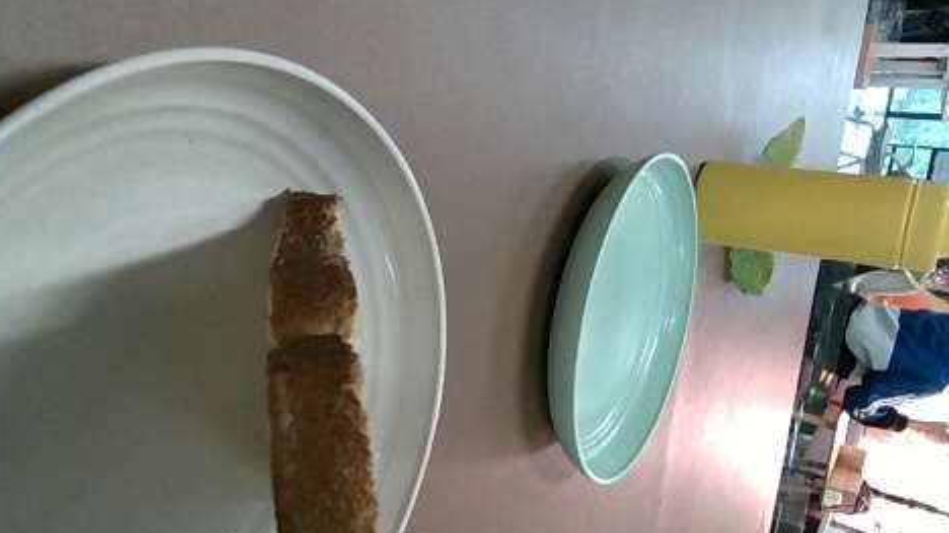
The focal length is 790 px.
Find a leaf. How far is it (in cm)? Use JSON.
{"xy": [785, 146], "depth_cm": 76.5}
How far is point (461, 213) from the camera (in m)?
0.329
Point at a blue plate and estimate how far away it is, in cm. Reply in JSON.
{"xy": [623, 313], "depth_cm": 50.8}
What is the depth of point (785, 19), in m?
0.777
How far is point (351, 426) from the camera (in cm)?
13.3
